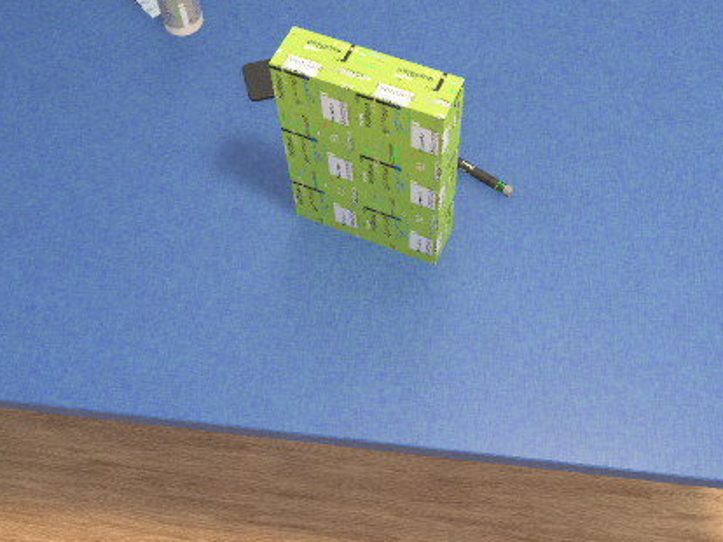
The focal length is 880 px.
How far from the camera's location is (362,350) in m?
1.072

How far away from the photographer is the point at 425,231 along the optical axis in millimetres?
1067

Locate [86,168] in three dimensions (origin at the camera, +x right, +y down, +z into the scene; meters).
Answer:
(-0.382, -0.142, 1.225)

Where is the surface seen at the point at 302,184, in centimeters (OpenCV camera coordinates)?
(-7.3, -10.8, 109.9)

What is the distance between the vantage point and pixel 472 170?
118.1 centimetres

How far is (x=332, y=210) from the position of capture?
1122mm

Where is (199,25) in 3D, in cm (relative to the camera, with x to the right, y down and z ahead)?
(-24.7, -37.6, 134.8)

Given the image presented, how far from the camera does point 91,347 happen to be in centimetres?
108.9

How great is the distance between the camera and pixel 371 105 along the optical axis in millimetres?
907

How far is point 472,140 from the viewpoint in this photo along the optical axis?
4.008 feet

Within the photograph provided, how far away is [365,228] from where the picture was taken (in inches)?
44.20

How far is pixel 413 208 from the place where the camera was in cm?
103.7

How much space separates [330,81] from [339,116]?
5.1 cm
